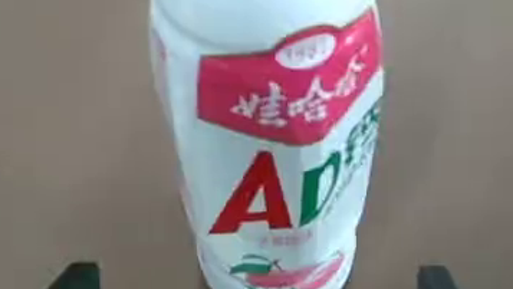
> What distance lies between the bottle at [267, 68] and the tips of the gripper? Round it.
0.07 m
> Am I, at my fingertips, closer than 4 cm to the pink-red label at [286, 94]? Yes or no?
no
